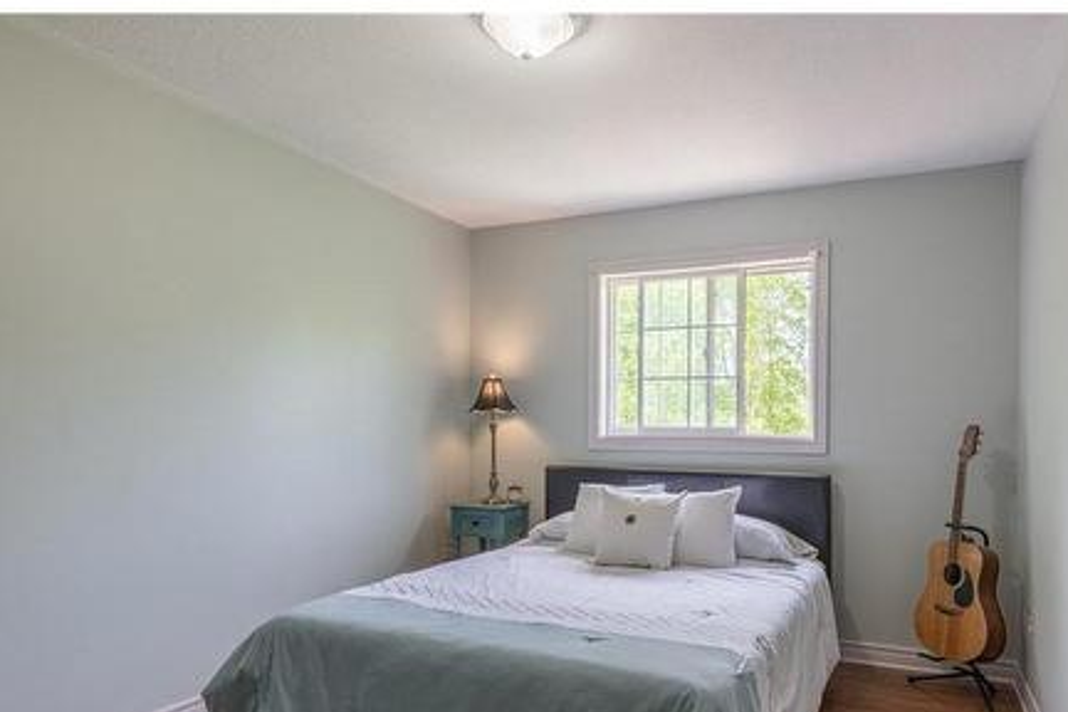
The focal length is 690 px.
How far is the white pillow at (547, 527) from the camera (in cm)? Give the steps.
Edge pixels: (528, 537), (572, 519)
Real span ≈ 25.5 cm
Span in the image = √((572 − 528)² + (537 − 519)²) = 48 px
Distance = focal length × real span ÷ span in the image = 690 × 25.5 ÷ 48 = 366.6 cm
